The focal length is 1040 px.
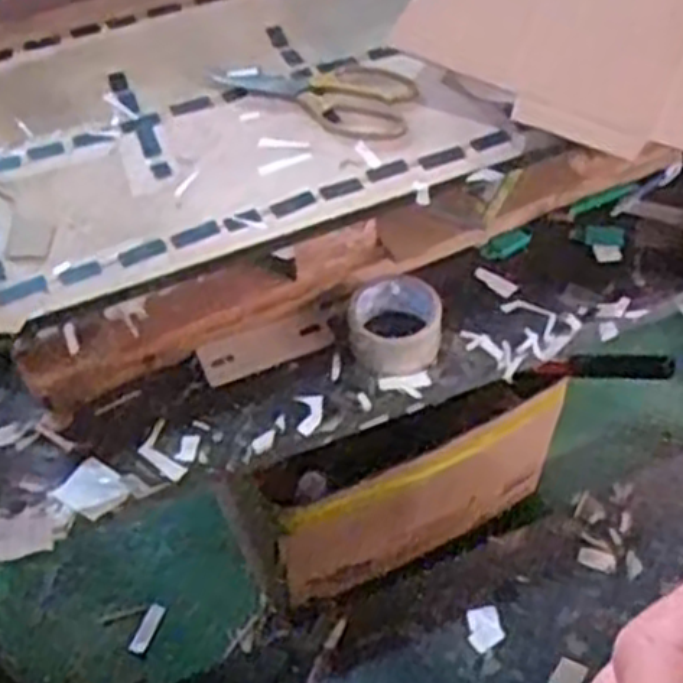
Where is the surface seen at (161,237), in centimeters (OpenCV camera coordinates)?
(-15.6, -9.0, 91.3)

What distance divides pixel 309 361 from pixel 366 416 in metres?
0.08

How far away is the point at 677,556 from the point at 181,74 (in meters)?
0.97

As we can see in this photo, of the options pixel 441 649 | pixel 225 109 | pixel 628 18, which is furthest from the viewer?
pixel 441 649

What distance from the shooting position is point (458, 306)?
3.557ft

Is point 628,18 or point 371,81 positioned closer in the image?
point 371,81

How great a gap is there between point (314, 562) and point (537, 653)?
324 mm

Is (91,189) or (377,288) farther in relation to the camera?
(377,288)

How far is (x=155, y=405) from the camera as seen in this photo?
3.424 ft

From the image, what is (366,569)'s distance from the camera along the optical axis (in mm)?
1446

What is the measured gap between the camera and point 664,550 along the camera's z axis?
4.884 ft

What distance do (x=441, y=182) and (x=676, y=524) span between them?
80.8 cm

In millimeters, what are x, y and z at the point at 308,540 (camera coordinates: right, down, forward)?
(-45, 273, 1442)

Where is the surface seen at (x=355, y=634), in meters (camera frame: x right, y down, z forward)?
(0.020, 0.394, 1.412)

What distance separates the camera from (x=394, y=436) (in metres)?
1.43

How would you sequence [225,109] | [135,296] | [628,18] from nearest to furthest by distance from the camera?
[135,296], [225,109], [628,18]

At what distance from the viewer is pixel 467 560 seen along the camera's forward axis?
1448mm

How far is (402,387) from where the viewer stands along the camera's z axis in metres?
1.04

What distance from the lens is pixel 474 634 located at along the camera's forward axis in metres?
1.40

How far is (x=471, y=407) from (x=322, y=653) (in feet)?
1.25

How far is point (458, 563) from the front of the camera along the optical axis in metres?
1.45

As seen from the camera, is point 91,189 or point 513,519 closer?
point 91,189

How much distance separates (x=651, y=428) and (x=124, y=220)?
1.12 metres
